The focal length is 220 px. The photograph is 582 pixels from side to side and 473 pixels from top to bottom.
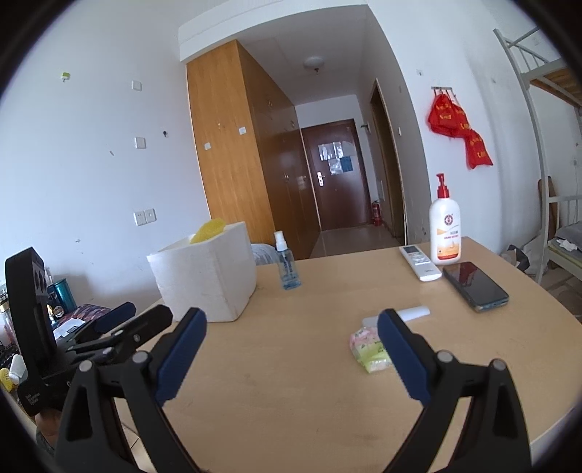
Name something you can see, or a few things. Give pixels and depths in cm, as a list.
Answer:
- soft pastel packet (367, 349): 24.0 cm

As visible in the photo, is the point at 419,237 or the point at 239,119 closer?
the point at 239,119

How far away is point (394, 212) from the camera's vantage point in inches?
110.71

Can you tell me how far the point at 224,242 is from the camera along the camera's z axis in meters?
0.407

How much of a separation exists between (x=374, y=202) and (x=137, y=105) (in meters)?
3.777

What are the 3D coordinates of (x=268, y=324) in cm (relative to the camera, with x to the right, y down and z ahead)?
(-3.9, 13.3, 37.1)

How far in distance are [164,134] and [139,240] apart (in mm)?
872

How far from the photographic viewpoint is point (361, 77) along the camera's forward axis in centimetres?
243.9

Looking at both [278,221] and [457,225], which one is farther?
[278,221]

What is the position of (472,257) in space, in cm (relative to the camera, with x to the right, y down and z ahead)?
(42.4, 2.1, 39.5)

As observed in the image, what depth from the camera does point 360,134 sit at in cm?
357.6

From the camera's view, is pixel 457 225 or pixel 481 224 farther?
pixel 481 224

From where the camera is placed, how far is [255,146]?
5.458 feet

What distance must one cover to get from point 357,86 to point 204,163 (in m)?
2.927

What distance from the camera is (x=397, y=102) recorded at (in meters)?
1.491

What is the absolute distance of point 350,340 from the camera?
0.909ft

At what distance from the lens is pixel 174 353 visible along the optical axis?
0.241ft

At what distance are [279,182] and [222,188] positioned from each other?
57.4 centimetres
